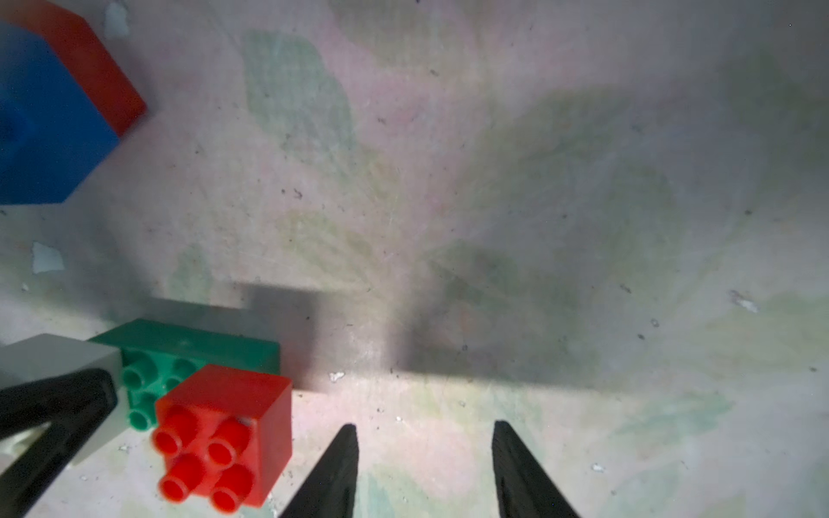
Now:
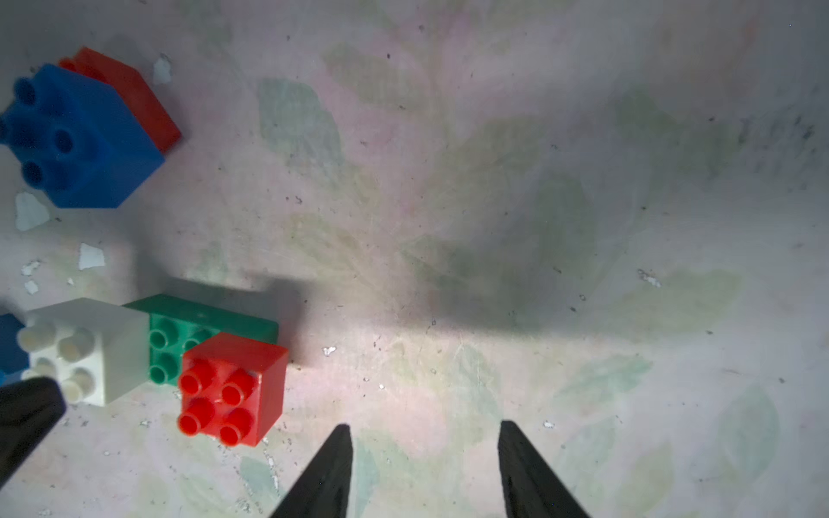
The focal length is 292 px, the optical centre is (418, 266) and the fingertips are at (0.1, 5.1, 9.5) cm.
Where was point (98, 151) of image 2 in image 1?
[14, 129]
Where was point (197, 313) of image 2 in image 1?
[179, 341]
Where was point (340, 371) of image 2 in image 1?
[350, 400]
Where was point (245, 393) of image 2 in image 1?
[237, 449]
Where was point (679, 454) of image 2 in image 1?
[754, 507]
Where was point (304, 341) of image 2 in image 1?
[306, 364]
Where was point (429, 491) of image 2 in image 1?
out of view
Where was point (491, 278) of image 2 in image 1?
[540, 296]
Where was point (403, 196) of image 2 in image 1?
[432, 190]
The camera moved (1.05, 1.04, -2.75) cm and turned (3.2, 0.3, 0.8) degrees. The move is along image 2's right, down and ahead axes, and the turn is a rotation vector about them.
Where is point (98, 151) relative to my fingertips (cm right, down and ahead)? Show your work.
Match in image 1: (14, 129)
Lens distortion: small
Corrected for the turn = (14, 129) rotated by (-3.2, -0.3, -0.8) degrees = (17, 153)
Disparity in x = 17 − 98 = -81 px
Pixels from centre = 17 − 418 = -401 px
Depth = (focal length × move right − pixels from centre × move ahead) ÷ disparity = (292 × 1.05 − (-401) × (-2.75)) ÷ (-81) = (306.6 − 1102.75) ÷ (-81) = -796.15 ÷ (-81) = 9.8 cm
Right of the camera ≈ -10.8 cm
Down from the camera ≈ -3.6 cm
Offset = (right, down, depth) − fingertips = (-10.8, -3.6, 9.8) − (0.1, 5.1, 9.5) = (-10.9, -8.7, 0.3) cm
If I closed now, would that point be between the fingertips? no
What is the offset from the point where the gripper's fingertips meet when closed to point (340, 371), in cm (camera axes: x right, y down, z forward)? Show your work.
Match in image 1: (350, 400)
Lens distortion: small
Corrected for the turn = (350, 400) rotated by (-3.2, -0.3, -0.8) degrees = (349, 421)
Disparity in y = 421 − 371 = 50 px
Pixels from centre = 421 − 266 = 155 px
Depth = (focal length × move down − pixels from centre × move ahead) ÷ disparity = (292 × 1.04 − 155 × (-2.75)) ÷ 50 = (303.68 − (-426.25)) ÷ 50 = 729.93 ÷ 50 = 14.6 cm
Right of the camera ≈ -3.9 cm
Down from the camera ≈ 4.9 cm
Offset = (right, down, depth) − fingertips = (-3.9, 4.9, 14.6) − (0.1, 5.1, 9.5) = (-4.0, -0.2, 5.1) cm
If I closed now, would that point be between the fingertips? no
